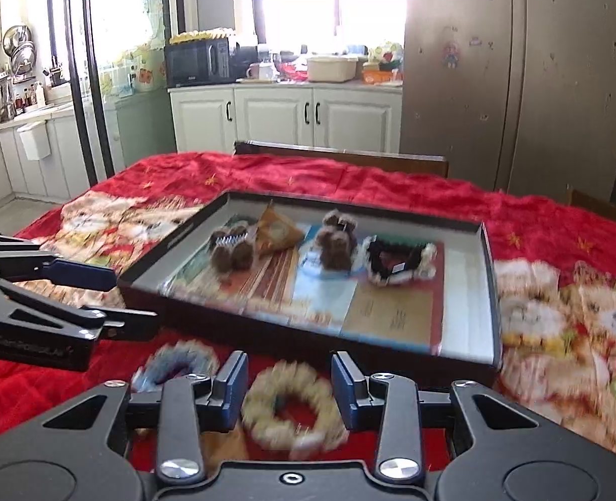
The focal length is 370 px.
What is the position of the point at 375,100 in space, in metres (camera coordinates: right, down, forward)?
(0.324, -0.706, 1.647)

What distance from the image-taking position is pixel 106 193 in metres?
0.58

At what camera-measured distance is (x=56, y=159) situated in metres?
2.34

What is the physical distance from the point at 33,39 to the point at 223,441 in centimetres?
422.6

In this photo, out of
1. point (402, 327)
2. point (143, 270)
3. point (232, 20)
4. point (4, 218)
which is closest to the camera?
point (402, 327)

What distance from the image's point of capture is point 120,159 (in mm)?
2010

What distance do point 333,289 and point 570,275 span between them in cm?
28.3

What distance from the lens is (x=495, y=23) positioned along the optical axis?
1.01m

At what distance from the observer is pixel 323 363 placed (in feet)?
0.85

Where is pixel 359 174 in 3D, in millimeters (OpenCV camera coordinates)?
(85, -123, 597)

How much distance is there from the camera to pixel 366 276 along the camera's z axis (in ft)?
1.18

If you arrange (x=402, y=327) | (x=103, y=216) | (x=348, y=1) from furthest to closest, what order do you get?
(x=348, y=1) → (x=103, y=216) → (x=402, y=327)

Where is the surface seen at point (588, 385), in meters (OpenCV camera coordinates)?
(0.234, 0.107, 0.230)

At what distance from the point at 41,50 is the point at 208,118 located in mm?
2507

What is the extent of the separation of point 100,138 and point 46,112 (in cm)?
109.9

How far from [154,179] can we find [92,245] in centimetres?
22.4

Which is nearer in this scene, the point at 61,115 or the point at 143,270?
the point at 143,270

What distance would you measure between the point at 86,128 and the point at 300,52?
50.38 inches

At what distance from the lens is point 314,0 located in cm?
187.7

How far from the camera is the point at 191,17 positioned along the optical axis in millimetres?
2023

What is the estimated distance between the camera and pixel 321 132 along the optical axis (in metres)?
1.82

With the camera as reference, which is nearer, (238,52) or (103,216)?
(103,216)
